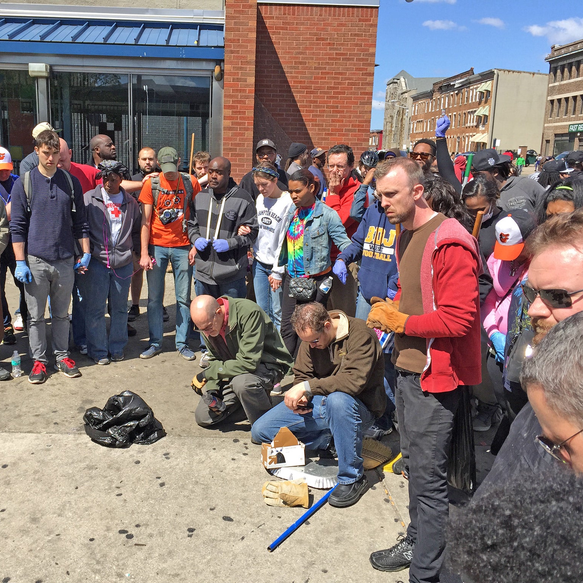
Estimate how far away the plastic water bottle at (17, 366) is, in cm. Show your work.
Edges: (14, 350), (19, 377)
True size ≈ 26.9 cm
Apparent size = sqrt((19 - 14)^2 + (377 - 350)^2) = 27 px
Focal length ≈ 570 px
Depth = focal length * true size / apparent size = 570 * 26.9 / 27 = 567.9 cm
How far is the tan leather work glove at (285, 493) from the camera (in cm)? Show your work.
Edges: (262, 493), (308, 493)
True size ≈ 29.8 cm
Apparent size = 308 - 262 = 46 px
Depth = focal length * true size / apparent size = 570 * 29.8 / 46 = 369.3 cm
